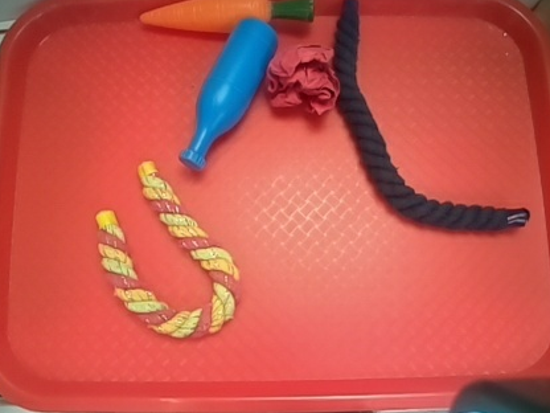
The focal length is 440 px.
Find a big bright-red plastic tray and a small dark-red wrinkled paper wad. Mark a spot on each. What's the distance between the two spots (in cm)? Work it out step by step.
Big bright-red plastic tray: pixel (282, 330), depth ≈ 28.3 cm
Small dark-red wrinkled paper wad: pixel (303, 81), depth ≈ 27.6 cm
Difference across the image ≈ 16.0 cm
Depth difference = 28.3 - 27.6 = 0.7 cm
Total distance = √(difference across the image² + depth difference²) = √(16.0² + 0.7²) = 16.0 cm
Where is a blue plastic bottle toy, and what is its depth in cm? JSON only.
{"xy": [229, 91], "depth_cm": 27.7}
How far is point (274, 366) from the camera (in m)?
0.279
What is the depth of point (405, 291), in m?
0.289
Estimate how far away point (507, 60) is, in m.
0.317
